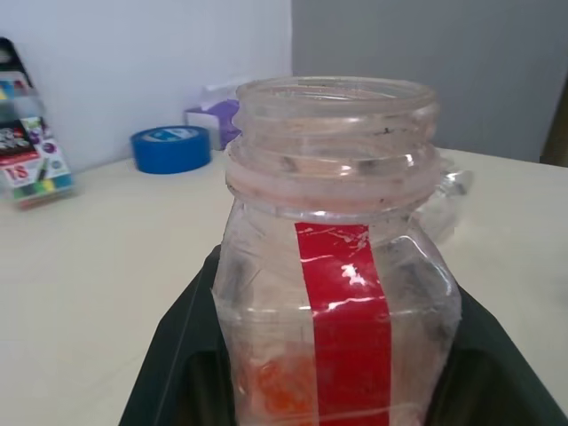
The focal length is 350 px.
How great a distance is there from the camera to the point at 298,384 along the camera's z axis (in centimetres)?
6.2

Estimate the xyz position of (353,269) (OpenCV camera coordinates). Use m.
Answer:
(0.013, 0.010, 0.064)

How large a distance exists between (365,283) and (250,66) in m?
0.761

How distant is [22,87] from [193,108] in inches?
10.60

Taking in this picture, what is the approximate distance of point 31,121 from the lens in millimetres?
418

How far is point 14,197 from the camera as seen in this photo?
15.68 inches

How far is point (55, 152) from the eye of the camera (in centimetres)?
42.9

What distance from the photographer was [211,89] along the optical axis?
0.612 m

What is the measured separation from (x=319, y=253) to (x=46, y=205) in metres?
0.467

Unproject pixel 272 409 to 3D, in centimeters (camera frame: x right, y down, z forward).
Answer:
(-0.2, 3.6, 6.4)

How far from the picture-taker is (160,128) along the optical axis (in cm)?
58.7

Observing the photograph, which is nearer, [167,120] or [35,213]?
[35,213]

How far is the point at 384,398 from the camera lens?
0.062 metres

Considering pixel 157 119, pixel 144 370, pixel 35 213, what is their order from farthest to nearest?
pixel 157 119 > pixel 35 213 > pixel 144 370

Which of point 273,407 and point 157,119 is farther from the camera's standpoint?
point 157,119

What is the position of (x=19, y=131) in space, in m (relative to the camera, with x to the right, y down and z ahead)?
(-0.310, -0.096, 0.408)

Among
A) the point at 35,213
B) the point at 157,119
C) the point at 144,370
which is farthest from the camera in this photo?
the point at 157,119

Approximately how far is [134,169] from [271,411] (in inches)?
21.13

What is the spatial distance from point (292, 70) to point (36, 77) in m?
0.534

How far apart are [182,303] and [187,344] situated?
1.0 centimetres

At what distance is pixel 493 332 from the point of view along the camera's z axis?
6.5 cm

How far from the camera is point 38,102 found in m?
0.432

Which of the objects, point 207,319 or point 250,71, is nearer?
point 207,319
